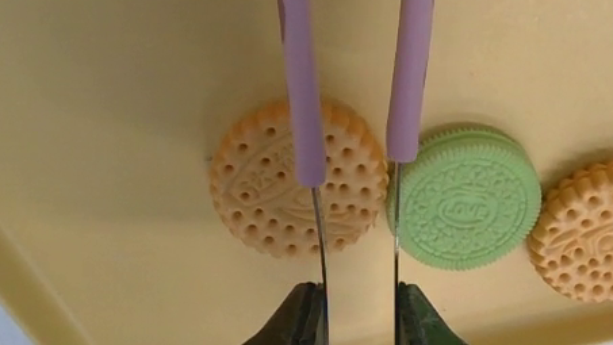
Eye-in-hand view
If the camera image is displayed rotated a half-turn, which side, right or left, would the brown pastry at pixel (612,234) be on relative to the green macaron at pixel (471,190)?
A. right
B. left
B
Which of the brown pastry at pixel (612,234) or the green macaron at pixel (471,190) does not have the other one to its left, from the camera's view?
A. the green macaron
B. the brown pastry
A
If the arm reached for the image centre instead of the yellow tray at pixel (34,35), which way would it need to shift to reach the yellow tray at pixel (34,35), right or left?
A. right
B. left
B
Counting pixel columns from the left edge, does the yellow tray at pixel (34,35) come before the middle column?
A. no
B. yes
B
